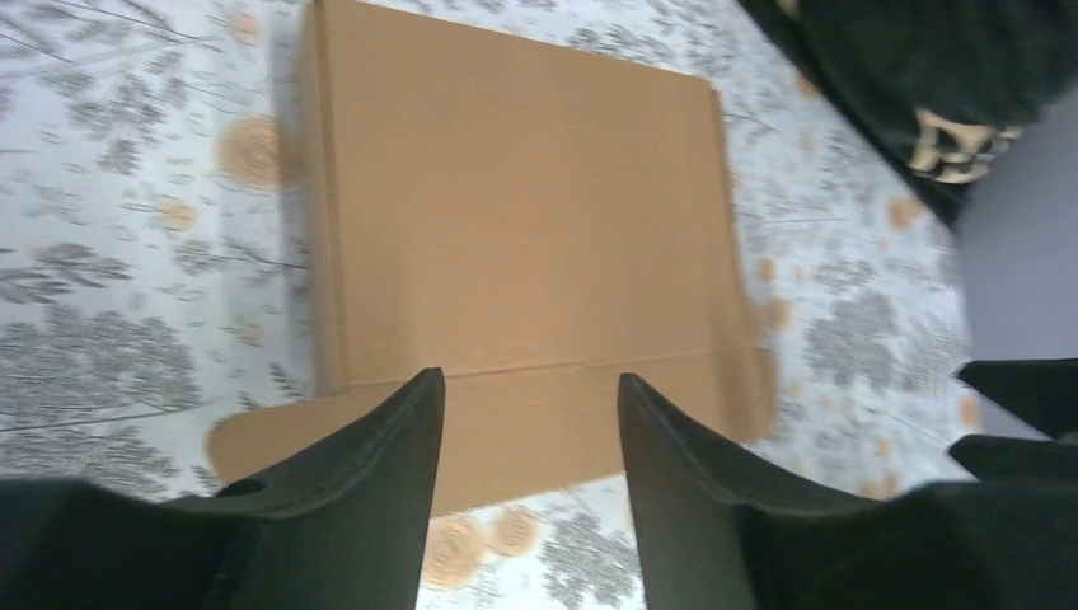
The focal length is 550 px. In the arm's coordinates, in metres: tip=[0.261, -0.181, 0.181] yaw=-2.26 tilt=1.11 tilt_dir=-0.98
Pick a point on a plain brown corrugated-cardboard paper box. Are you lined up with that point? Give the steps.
Plain brown corrugated-cardboard paper box: at (525, 250)
Where the gripper would land if it went straight down: (379, 387)
Gap right in the image ≈ 0.056 m
Gap up in the image ≈ 0.070 m
Image right, in the arm's axes = (cos(yaw), sin(yaw)) = (cos(-2.26), sin(-2.26)) = (-0.636, -0.772)
Image up, in the arm's axes = (-sin(yaw), cos(yaw)) = (0.772, -0.636)
Move = gap right × image right + gap up × image up = 0.056 × (-0.636, -0.772) + 0.070 × (0.772, -0.636) = (0.018, -0.088) m
Target = tip + move = (0.261, -0.181) + (0.018, -0.088) = (0.279, -0.269) m
Length of the move = √(0.018² + (-0.088)²) = 0.090 m
Lined up (within 0.02 m)? 0.090 ≥ 0.02, so no
